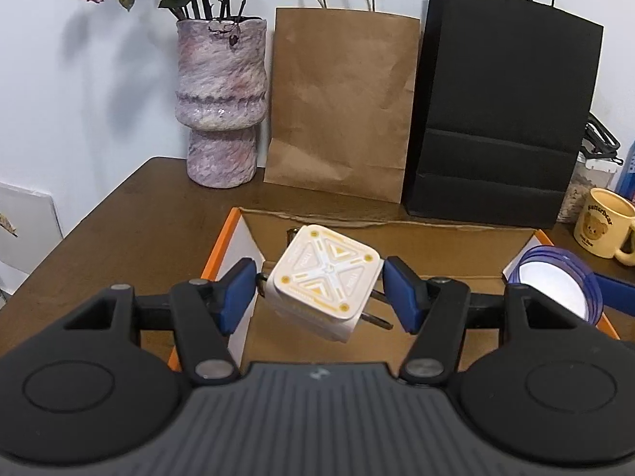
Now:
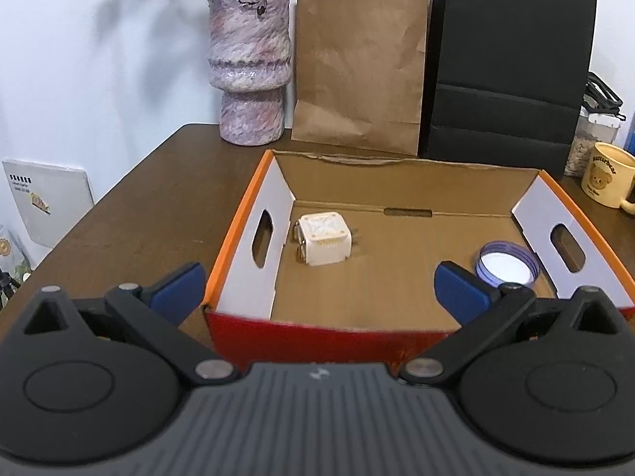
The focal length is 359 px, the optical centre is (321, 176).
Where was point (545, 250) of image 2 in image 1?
hidden
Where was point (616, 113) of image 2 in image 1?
[613, 157]
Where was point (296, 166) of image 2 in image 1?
[266, 226]
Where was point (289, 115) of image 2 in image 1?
[262, 152]
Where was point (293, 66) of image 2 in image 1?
[269, 100]
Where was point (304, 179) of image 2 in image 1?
[275, 240]
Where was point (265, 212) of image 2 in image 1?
hidden
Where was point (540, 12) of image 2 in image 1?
[542, 50]
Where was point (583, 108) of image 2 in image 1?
[581, 154]
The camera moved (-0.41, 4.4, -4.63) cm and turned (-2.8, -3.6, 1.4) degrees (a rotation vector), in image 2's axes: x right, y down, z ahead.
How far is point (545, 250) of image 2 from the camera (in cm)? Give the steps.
Same point in image 1: hidden, so can't triangulate
Estimated depth ≈ 32.9 cm
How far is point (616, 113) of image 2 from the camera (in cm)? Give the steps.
Same point in image 1: (613, 157)
Lens distortion: too large to triangulate
Estimated depth ≈ 46.2 cm
